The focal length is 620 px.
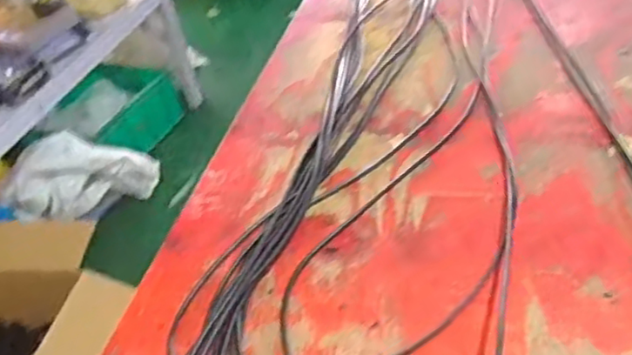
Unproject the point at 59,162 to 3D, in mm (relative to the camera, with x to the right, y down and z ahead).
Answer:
(-843, -40, 2285)

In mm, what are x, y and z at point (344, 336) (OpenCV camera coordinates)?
(44, 232, 888)

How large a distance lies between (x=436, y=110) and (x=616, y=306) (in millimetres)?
612

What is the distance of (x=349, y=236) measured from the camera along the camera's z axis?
1.047 metres

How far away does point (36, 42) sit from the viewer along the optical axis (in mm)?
2159

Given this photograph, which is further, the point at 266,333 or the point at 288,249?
the point at 288,249

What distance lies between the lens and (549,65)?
1.424m

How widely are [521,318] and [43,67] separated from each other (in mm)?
1757

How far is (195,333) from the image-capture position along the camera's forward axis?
35.73 inches

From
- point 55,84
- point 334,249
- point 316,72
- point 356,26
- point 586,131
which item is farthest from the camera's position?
point 55,84

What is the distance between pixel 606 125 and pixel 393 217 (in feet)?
1.708

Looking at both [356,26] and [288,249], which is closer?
[288,249]

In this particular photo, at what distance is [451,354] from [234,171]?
23.49 inches

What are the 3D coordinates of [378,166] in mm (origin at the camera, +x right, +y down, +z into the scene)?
(126, -20, 1205)

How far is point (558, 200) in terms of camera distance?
1079 millimetres

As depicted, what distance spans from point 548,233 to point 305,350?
0.432 m

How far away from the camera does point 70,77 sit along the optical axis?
2206 mm

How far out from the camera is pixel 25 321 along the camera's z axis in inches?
74.46

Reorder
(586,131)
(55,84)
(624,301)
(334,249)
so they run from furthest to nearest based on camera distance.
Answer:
(55,84) > (586,131) > (334,249) > (624,301)

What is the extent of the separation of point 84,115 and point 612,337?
7.051ft

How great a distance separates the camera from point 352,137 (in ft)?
4.232

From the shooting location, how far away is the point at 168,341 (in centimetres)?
93.1

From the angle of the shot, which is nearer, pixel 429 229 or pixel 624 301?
pixel 624 301
